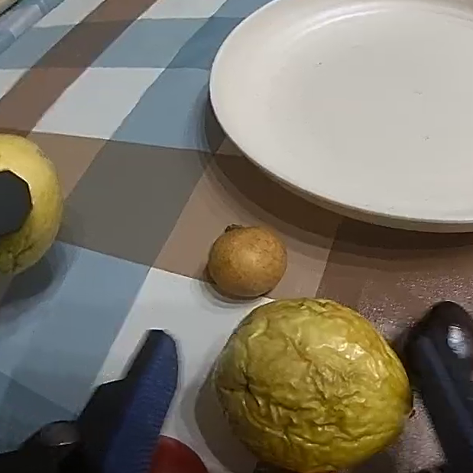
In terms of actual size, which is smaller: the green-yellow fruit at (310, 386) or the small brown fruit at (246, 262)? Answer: the small brown fruit
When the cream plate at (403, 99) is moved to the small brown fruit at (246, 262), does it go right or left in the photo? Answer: left
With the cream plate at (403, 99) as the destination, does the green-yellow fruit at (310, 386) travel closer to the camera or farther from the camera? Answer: farther
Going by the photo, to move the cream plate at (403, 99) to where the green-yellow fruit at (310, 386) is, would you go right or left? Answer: left
